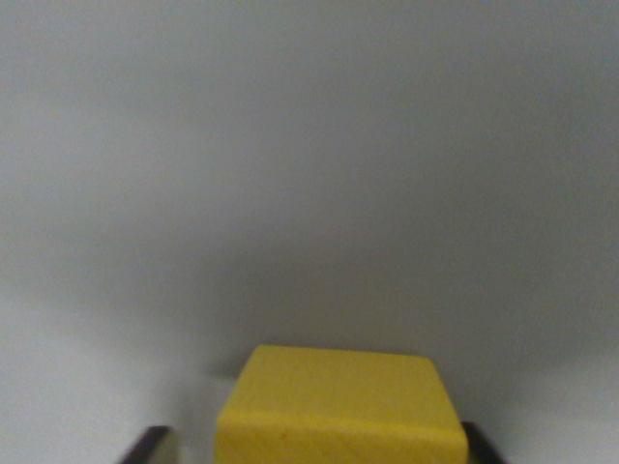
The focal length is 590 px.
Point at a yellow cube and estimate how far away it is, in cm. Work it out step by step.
Position in the image: (304, 405)
Edge pixels: (226, 405), (451, 405)
Size in pixels = 451 - 226 = 225 px
Actual size: about 4.1 cm
Depth = focal length * actual size / size in pixels = 590 * 4.1 / 225 = 10.8 cm
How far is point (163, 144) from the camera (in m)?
0.137
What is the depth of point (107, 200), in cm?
14.0
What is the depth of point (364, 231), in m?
0.138
